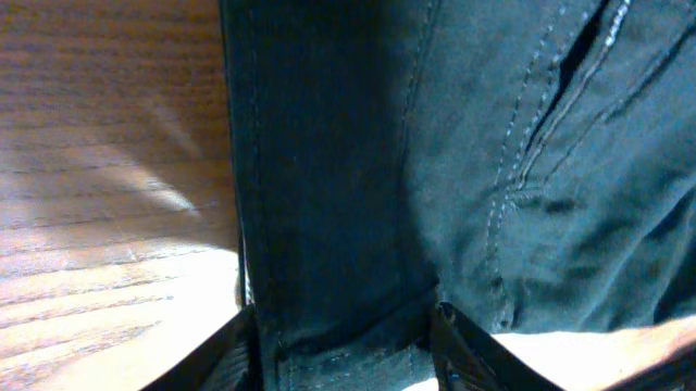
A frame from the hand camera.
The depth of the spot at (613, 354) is 27.3 cm.
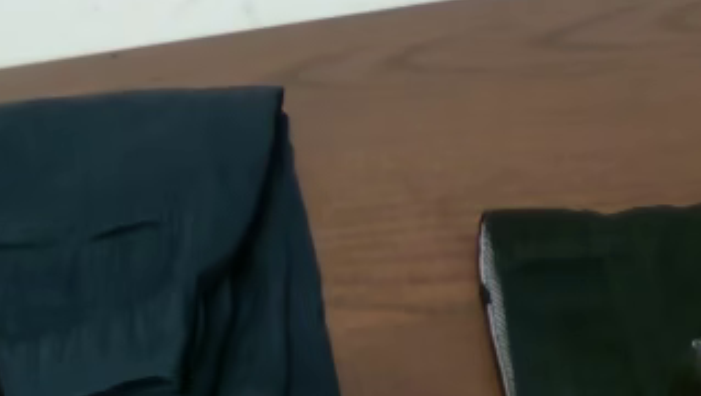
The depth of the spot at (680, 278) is 29.6 cm.
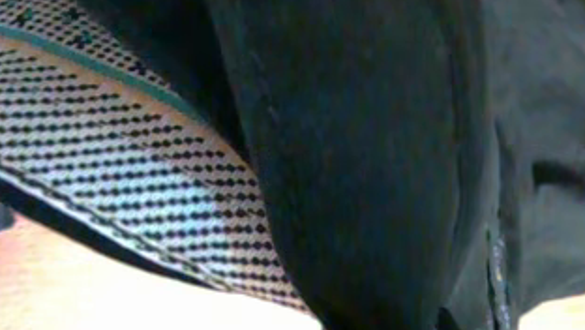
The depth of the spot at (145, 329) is 32.3 cm.
